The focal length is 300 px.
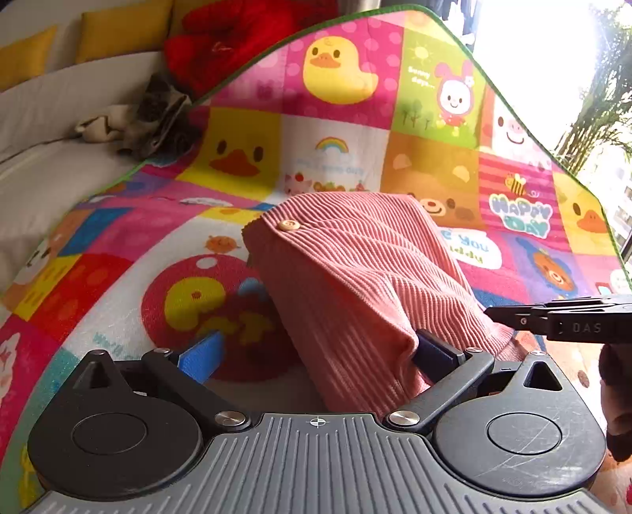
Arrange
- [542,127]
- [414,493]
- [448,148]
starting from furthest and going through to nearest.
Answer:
[542,127], [448,148], [414,493]

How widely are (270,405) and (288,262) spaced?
8.2cm

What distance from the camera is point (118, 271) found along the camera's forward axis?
21.2cm

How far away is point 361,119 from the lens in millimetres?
449

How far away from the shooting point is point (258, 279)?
0.23 m

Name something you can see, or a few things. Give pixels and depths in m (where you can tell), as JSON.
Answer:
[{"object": "bright window", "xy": [553, 59]}, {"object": "red plush", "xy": [236, 35], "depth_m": 0.646}, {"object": "pink ribbed garment", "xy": [355, 285], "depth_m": 0.137}, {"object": "white-covered sofa", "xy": [47, 166]}, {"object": "wooden button", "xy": [288, 226], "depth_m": 0.171}, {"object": "colourful cartoon play mat", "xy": [118, 276], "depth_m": 0.207}]

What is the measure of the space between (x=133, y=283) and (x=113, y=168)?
49.0 cm

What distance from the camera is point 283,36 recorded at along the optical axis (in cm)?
67.4

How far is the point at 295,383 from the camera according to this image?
0.555ft

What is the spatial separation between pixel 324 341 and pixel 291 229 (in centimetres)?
6.7

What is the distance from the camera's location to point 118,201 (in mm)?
349

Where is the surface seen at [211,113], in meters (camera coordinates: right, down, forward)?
(-0.215, -0.304, 0.526)

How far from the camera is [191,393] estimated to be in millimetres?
70

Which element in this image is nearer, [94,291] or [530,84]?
[94,291]

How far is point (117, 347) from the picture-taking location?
15.8cm

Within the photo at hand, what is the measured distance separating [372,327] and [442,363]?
0.04 metres

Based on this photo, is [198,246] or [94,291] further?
[198,246]

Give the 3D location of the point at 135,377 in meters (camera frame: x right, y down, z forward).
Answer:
(-0.062, 0.039, 0.082)
